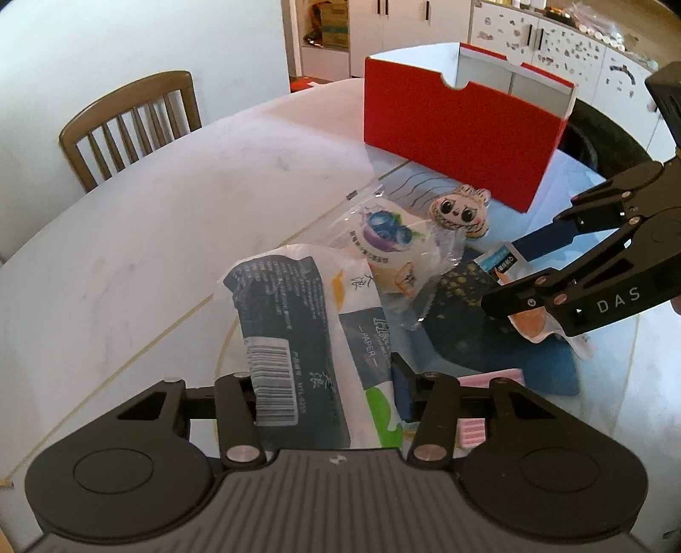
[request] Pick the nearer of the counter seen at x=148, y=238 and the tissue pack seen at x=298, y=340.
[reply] tissue pack
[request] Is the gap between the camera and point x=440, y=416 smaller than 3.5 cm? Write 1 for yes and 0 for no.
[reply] 0
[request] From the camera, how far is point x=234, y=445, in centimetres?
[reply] 6.1
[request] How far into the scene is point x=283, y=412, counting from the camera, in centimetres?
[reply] 9.7
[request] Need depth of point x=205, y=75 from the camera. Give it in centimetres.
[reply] 87.4
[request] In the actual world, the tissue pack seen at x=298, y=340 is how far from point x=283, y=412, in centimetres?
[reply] 2.6
